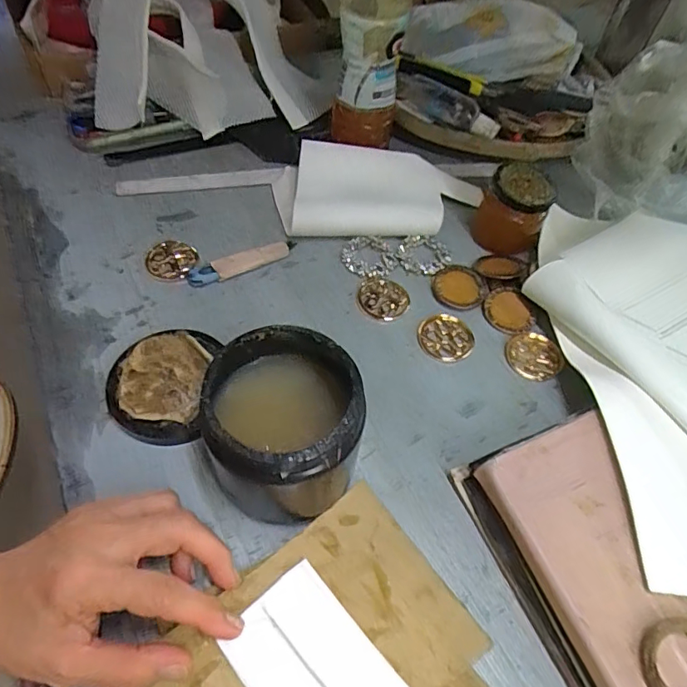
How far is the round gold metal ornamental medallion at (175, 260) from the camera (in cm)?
45.4
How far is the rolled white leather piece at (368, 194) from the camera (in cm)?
50.4
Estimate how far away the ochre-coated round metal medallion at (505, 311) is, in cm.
44.4
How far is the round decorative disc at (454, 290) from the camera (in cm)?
45.3
